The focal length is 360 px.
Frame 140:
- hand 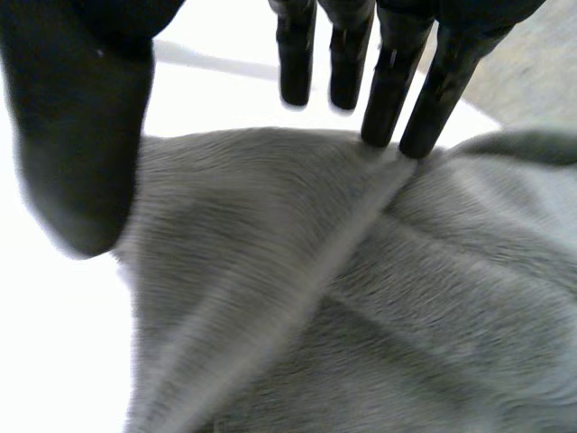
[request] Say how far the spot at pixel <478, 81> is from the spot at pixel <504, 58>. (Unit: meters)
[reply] around 0.060 m
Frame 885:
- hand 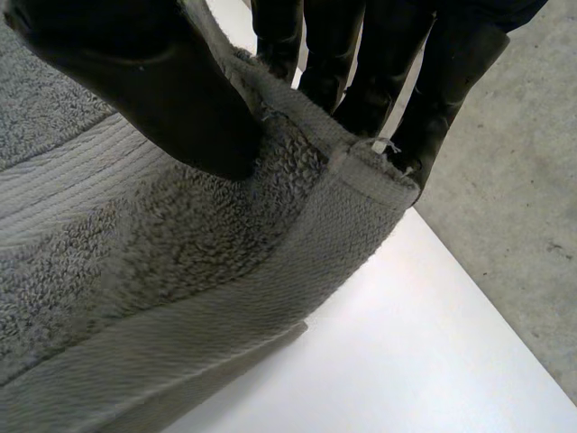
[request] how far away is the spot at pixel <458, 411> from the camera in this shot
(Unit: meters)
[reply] around 0.334 m
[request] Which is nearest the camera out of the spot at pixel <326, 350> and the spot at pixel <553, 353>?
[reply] the spot at pixel <326, 350>
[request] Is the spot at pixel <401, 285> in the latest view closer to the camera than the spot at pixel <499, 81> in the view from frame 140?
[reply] yep
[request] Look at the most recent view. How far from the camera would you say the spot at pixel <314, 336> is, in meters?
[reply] around 0.295 m
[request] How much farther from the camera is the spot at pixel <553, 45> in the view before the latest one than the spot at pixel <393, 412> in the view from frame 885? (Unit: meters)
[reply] 0.327 m
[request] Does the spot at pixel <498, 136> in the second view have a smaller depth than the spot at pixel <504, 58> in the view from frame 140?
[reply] yep
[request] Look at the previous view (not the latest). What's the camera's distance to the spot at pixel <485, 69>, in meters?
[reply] around 0.719 m
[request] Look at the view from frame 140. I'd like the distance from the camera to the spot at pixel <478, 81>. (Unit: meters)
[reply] around 0.733 m
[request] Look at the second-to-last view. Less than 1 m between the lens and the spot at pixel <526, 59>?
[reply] yep
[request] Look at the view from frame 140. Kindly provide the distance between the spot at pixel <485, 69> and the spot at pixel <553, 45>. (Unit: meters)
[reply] around 0.117 m
